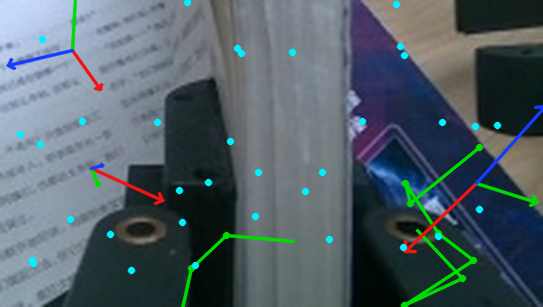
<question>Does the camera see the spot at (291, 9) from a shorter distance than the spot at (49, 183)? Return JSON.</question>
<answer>{"answer": true}</answer>
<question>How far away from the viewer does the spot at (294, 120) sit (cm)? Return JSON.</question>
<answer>{"answer_cm": 6.9}</answer>
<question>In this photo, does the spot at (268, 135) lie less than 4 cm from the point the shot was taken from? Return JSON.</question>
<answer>{"answer": false}</answer>
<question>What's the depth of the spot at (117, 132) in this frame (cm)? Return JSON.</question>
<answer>{"answer_cm": 18.5}</answer>
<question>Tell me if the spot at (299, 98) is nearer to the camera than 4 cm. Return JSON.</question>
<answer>{"answer": false}</answer>
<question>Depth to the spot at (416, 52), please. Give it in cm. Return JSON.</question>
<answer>{"answer_cm": 25.3}</answer>
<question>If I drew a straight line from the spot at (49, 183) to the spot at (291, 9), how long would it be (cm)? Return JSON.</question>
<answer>{"answer_cm": 12.3}</answer>
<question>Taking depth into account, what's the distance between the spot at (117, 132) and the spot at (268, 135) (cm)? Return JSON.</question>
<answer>{"answer_cm": 12.5}</answer>
